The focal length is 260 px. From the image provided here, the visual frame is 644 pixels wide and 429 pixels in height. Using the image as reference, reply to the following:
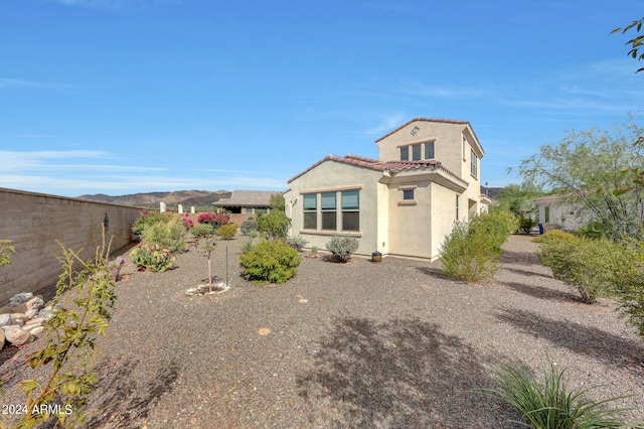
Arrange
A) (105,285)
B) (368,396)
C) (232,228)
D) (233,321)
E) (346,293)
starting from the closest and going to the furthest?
(105,285) → (368,396) → (233,321) → (346,293) → (232,228)

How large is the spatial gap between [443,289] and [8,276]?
1068cm

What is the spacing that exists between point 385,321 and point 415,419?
2.35 meters

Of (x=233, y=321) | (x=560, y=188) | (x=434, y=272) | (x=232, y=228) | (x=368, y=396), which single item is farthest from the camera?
(x=232, y=228)

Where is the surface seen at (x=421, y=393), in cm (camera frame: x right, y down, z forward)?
(122, 220, 326)

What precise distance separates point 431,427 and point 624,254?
4.90 meters

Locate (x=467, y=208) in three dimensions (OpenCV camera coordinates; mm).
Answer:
(9642, -367, 17516)

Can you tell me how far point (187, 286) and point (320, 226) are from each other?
7.11 meters

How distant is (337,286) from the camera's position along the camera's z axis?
24.8ft

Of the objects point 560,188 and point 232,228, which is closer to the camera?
point 560,188

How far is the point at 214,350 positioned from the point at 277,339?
990 millimetres

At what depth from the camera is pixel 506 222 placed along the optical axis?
45.4 feet

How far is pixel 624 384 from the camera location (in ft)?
11.2

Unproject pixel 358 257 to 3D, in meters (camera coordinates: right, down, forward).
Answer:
(1.66, 1.94, 11.97)

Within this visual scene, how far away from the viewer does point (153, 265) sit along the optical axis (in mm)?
9156

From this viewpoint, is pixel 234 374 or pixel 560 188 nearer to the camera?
pixel 234 374

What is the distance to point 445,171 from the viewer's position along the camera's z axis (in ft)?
37.7

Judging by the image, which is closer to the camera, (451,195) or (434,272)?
(434,272)

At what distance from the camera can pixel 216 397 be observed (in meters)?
3.22

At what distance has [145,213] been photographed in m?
19.3

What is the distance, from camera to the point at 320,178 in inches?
526

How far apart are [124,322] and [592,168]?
15426mm

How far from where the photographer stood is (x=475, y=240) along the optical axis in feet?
25.2
